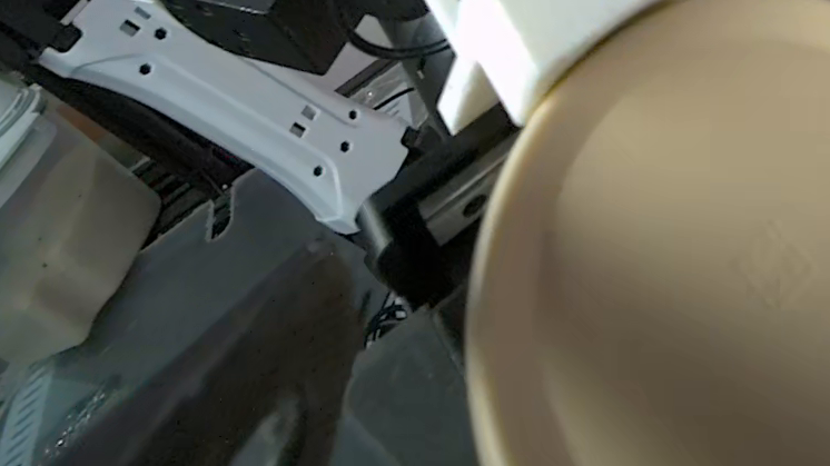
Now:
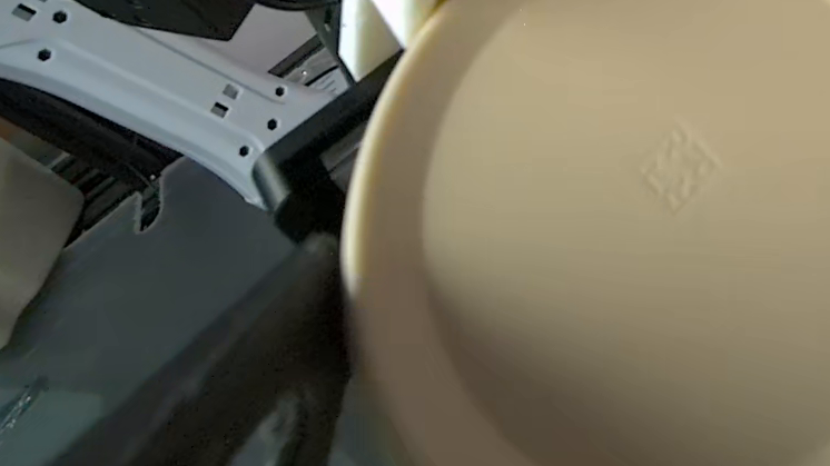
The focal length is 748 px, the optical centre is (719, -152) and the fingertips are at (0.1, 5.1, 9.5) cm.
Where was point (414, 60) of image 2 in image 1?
[530, 143]
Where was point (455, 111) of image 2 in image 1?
[567, 196]
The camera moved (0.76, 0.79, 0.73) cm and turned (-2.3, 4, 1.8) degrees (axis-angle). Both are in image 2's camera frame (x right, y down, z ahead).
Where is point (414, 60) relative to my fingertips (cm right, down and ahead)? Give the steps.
In image 1: (530, 143)
Lens distortion: small
Corrected for the turn = (530, 143) rotated by (2.3, -4, -1.8) degrees = (486, 121)
Parallax in x = 486 − 414 = 72 px
Pixels from centre = 486 − 719 = -233 px
Depth = (focal length × move right − pixels from centre × move ahead) ÷ parallax = (748 × 0.76 − (-233) × 0.73) ÷ 72 = (568.48 − (-170.09)) ÷ 72 = 738.57 ÷ 72 = 10.3 cm
Right of the camera ≈ -4.2 cm
Down from the camera ≈ 2.7 cm
From the fingertips = (right, down, depth) − fingertips = (-4.2, 2.7, 10.3) − (0.1, 5.1, 9.5) = (-4.3, -2.4, 0.8) cm
Between the fingers? no
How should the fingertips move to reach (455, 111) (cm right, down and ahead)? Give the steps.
In image 1: (567, 196)
Lens distortion: small
Corrected for the turn = (567, 196) rotated by (2.3, -4, -1.8) degrees = (526, 171)
Parallax in x = 526 − 455 = 71 px
Pixels from centre = 526 − 719 = -193 px
Depth = (focal length × move right − pixels from centre × move ahead) ÷ parallax = (748 × 0.76 − (-193) × 0.73) ÷ 71 = (568.48 − (-140.89)) ÷ 71 = 709.37 ÷ 71 = 10.0 cm
Right of the camera ≈ -3.5 cm
Down from the camera ≈ 3.3 cm
From the fingertips = (right, down, depth) − fingertips = (-3.5, 3.3, 10.0) − (0.1, 5.1, 9.5) = (-3.6, -1.8, 0.5) cm
Between the fingers? maybe
